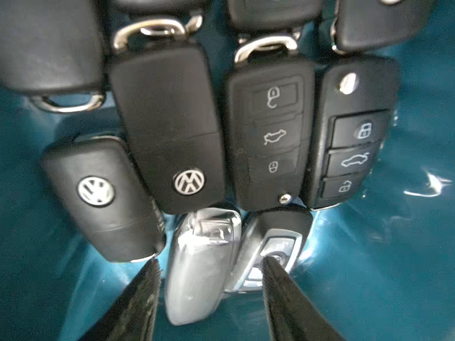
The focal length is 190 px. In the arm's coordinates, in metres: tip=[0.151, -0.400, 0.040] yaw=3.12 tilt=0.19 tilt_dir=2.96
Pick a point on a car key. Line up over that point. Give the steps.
Car key: pixel (202, 266)
Going straight down, the gripper lands at: (210, 271)
Gap right in the picture ~ -0.005 m
Gap up in the picture ~ 0.005 m
Picture right, in the arm's axes = (cos(yaw), sin(yaw)) = (cos(3.12), sin(3.12)) = (-1.000, 0.022)
Picture up, in the arm's axes = (-sin(yaw), cos(yaw)) = (-0.022, -1.000)
Move = gap right * picture right + gap up * picture up = -0.005 * (-1.000, 0.022) + 0.005 * (-0.022, -1.000) = (0.005, -0.005) m
New position = tip + move = (0.151, -0.400) + (0.005, -0.005) = (0.156, -0.405) m
Distance to move = sqrt(0.005**2 + (-0.005)**2) = 0.007 m
Lined up before moving (within 0.02 m)? 0.007 < 0.02, so yes
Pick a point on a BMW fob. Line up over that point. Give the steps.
BMW fob: pixel (272, 245)
Going straight down, the gripper lands at: (210, 271)
Gap right in the picture ~ 0.032 m
Gap up in the picture ~ 0.009 m
Picture right, in the arm's axes = (cos(yaw), sin(yaw)) = (cos(3.12), sin(3.12)) = (-1.000, 0.022)
Picture up, in the arm's axes = (-sin(yaw), cos(yaw)) = (-0.022, -1.000)
Move = gap right * picture right + gap up * picture up = 0.032 * (-1.000, 0.022) + 0.009 * (-0.022, -1.000) = (-0.032, -0.008) m
New position = tip + move = (0.151, -0.400) + (-0.032, -0.008) = (0.119, -0.408) m
Distance to move = sqrt((-0.032)**2 + (-0.008)**2) = 0.033 m
Lined up before moving (within 0.02 m)? 0.033 >= 0.02, so no
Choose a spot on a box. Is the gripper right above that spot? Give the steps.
Box: pixel (425, 147)
Going straight down, the gripper lands at: (210, 271)
Gap right in the picture ~ 0.081 m
Gap up in the picture ~ 0.060 m
Picture right, in the arm's axes = (cos(yaw), sin(yaw)) = (cos(3.12), sin(3.12)) = (-1.000, 0.022)
Picture up, in the arm's axes = (-sin(yaw), cos(yaw)) = (-0.022, -1.000)
Move = gap right * picture right + gap up * picture up = 0.081 * (-1.000, 0.022) + 0.060 * (-0.022, -1.000) = (-0.082, -0.058) m
New position = tip + move = (0.151, -0.400) + (-0.082, -0.058) = (0.069, -0.458) m
Distance to move = sqrt((-0.082)**2 + (-0.058)**2) = 0.100 m
Lined up (within 0.02 m)? 0.100 >= 0.02, so no
